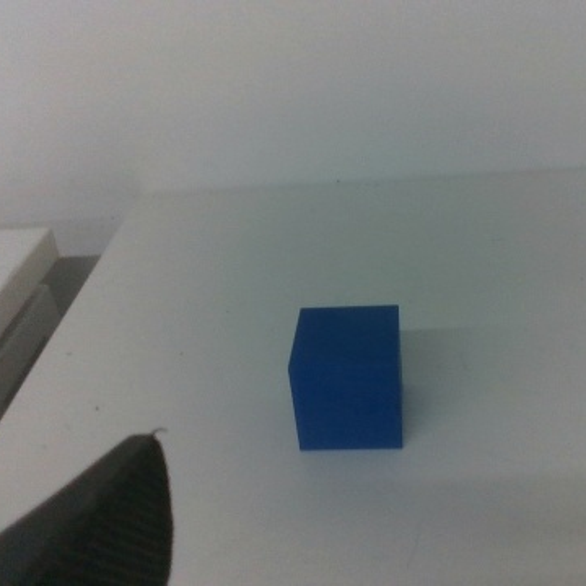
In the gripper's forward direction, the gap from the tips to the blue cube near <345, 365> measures 19 cm.
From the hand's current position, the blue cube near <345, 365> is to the left.
